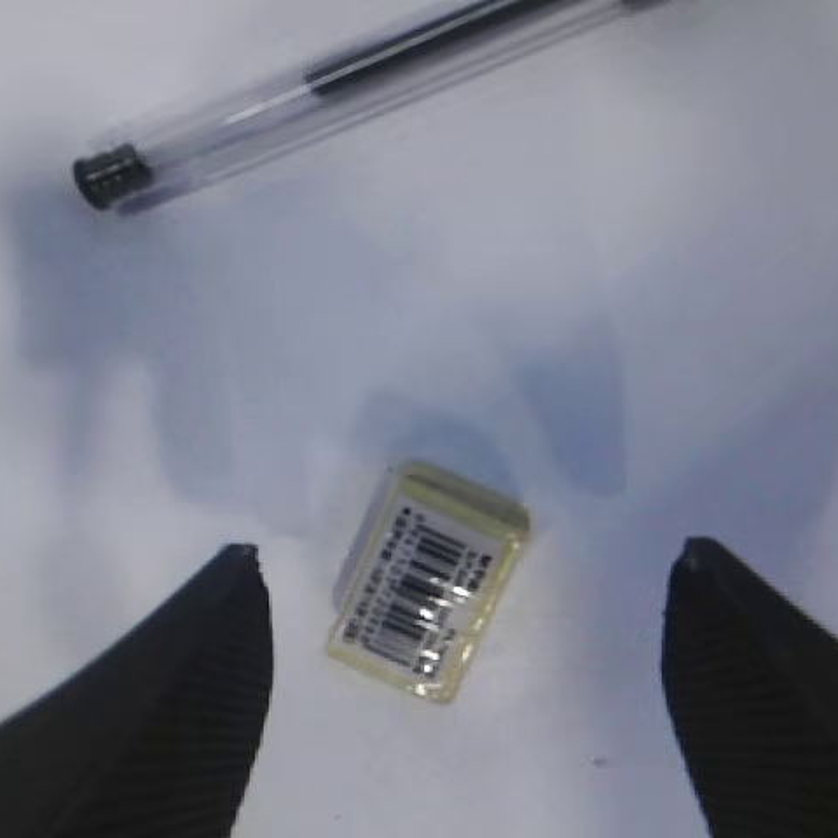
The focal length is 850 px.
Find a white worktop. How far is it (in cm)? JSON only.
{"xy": [746, 261], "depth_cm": 13.2}
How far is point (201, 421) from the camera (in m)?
0.14
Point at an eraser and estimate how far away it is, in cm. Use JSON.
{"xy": [426, 580], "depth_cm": 12.9}
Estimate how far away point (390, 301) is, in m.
0.14
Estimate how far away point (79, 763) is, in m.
0.07
